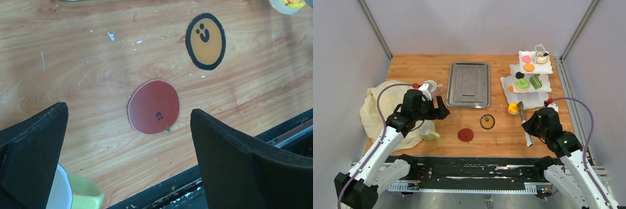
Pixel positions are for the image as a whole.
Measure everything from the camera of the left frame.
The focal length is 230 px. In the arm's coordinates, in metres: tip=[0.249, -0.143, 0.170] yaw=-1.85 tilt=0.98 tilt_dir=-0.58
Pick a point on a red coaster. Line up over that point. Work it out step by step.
Red coaster: pixel (154, 106)
Spot straight below the gripper: (78, 99)
Gap right in the picture ≈ 0.112 m
Gap up in the picture ≈ -0.010 m
Picture right, in the arm's axes = (cos(yaw), sin(yaw)) = (cos(-1.85), sin(-1.85)) = (-0.276, -0.961)
Picture up, in the arm's axes = (-sin(yaw), cos(yaw)) = (0.961, -0.276)
Move = gap right · picture right + gap up · picture up = 0.112 · (-0.276, -0.961) + (-0.010) · (0.961, -0.276) = (-0.041, -0.105) m
New position = tip + move = (0.249, -0.143) + (-0.041, -0.105) = (0.208, -0.248) m
Distance to move = √((-0.041)² + (-0.105)²) = 0.113 m
Already lined up (within 0.02 m)? 0.113 ≥ 0.02, so no
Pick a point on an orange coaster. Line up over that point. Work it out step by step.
Orange coaster: pixel (205, 40)
Spot straight below the gripper: (78, 99)
Gap right in the picture ≈ 0.202 m
Gap up in the picture ≈ 0.096 m
Picture right, in the arm's axes = (cos(yaw), sin(yaw)) = (cos(-1.85), sin(-1.85)) = (-0.276, -0.961)
Picture up, in the arm's axes = (-sin(yaw), cos(yaw)) = (0.961, -0.276)
Move = gap right · picture right + gap up · picture up = 0.202 · (-0.276, -0.961) + 0.096 · (0.961, -0.276) = (0.037, -0.221) m
New position = tip + move = (0.249, -0.143) + (0.037, -0.221) = (0.286, -0.364) m
Distance to move = √(0.037² + (-0.221)²) = 0.224 m
Already lined up (within 0.02 m)? 0.224 ≥ 0.02, so no
